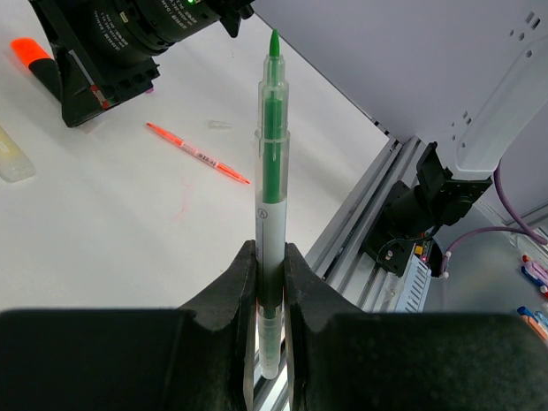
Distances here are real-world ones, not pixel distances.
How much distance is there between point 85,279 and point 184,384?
0.920 feet

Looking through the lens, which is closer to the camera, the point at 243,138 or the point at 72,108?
the point at 72,108

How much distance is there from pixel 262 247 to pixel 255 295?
1.6 cm

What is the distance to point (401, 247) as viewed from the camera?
49.5 cm

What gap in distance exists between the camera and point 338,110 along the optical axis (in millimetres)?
655

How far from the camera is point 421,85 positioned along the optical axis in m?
0.704

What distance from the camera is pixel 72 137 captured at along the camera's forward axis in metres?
0.346

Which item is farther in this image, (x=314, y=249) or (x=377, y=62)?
(x=377, y=62)

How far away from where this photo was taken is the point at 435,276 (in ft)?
1.709

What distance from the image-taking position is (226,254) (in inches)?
14.18

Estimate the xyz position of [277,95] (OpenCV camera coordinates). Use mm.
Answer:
(1, -30, 94)

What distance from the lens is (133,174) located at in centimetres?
35.7

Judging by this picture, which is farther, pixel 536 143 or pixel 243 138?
pixel 536 143

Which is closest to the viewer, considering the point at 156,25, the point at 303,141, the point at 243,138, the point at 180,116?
the point at 156,25

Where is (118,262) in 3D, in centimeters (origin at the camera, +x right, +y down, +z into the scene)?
(-13.6, 5.0, 30.2)

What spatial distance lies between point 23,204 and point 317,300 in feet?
0.993

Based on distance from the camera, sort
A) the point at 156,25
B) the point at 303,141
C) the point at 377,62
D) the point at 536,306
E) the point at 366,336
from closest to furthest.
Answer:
the point at 366,336 → the point at 156,25 → the point at 303,141 → the point at 536,306 → the point at 377,62

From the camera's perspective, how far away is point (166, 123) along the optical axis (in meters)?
0.419

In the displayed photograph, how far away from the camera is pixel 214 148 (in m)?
0.435

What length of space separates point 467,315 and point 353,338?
0.038 feet

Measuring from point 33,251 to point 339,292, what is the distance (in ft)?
1.022

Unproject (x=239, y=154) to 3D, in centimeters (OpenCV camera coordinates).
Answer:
(-4.6, -6.7, 45.2)

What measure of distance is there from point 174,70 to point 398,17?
1.503 ft
